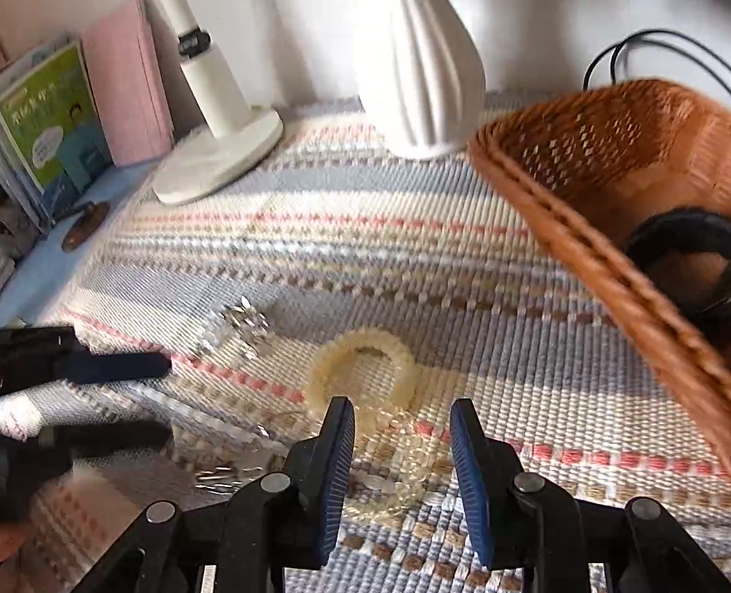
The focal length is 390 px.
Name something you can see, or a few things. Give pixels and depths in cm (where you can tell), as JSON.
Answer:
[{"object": "white ribbed vase", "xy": [419, 52], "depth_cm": 21.5}, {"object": "white desk lamp", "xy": [212, 140], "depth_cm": 40.3}, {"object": "pink folder", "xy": [128, 83], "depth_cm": 43.1}, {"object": "wicker basket", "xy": [716, 293], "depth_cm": 10.3}, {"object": "cream bracelet", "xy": [362, 372]}, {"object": "striped woven cloth", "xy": [378, 241], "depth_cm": 24.2}]

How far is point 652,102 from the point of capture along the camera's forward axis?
0.187 m

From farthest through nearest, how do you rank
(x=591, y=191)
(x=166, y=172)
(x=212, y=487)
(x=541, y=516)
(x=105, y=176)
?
(x=105, y=176)
(x=166, y=172)
(x=591, y=191)
(x=212, y=487)
(x=541, y=516)

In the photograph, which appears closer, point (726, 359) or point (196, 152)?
point (726, 359)

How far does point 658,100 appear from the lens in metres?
0.185

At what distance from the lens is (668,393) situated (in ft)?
0.434

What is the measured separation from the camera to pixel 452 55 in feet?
0.715

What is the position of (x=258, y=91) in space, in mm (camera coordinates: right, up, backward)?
(-142, 263, -441)

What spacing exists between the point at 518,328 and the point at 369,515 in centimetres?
11.1

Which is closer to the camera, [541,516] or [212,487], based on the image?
[541,516]

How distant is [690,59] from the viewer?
213mm

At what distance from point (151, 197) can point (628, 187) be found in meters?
0.461

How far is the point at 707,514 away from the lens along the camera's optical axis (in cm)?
9.3

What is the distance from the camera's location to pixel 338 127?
1.177ft

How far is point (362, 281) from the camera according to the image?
0.737ft

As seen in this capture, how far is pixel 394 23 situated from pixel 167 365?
23.8 cm

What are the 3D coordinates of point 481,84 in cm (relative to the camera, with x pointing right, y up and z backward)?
(8.0, 15.4, -24.4)

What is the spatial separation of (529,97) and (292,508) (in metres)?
0.375
